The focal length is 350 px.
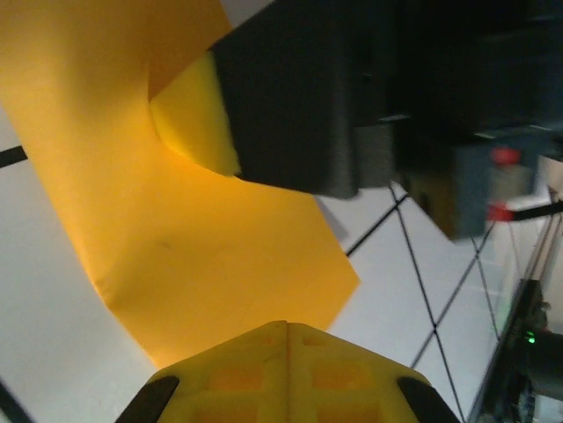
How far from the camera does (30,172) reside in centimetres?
9.5

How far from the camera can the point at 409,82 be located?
0.093 meters

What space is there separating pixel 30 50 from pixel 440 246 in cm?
26.2

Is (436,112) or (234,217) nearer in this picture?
(436,112)

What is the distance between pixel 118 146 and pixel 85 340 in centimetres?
6.0

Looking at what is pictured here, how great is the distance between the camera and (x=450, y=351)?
267 millimetres

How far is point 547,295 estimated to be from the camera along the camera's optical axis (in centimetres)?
47.4

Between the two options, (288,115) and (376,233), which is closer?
(288,115)

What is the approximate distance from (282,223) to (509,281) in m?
0.337

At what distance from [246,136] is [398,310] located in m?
0.172

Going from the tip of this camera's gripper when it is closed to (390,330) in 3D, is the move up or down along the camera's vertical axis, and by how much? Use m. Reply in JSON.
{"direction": "down", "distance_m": 0.037}

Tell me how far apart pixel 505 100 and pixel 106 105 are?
10.8 cm

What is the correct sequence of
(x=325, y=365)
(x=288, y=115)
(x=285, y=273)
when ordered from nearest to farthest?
(x=325, y=365), (x=288, y=115), (x=285, y=273)

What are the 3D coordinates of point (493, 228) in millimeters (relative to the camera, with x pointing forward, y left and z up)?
(343, -213, -15)

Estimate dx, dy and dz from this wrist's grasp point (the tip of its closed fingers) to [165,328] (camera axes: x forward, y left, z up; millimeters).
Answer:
(26, 41, -5)

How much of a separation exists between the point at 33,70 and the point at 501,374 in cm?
40.6

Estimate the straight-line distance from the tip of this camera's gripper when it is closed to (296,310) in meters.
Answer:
0.067

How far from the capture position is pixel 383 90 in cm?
9.4

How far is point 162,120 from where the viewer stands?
11.2 cm

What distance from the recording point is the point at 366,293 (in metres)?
0.197

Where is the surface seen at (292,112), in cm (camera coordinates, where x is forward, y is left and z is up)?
(9.1, -0.3, 2.6)

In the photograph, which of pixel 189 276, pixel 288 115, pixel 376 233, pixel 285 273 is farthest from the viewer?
pixel 376 233

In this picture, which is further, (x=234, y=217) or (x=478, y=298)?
(x=478, y=298)

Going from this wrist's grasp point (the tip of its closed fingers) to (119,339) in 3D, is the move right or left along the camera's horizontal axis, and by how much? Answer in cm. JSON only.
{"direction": "left", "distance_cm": 5.2}

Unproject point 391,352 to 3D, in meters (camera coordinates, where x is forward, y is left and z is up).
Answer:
(0.212, -0.069, -0.085)

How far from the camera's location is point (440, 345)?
25.6 cm

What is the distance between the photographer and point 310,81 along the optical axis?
0.087m
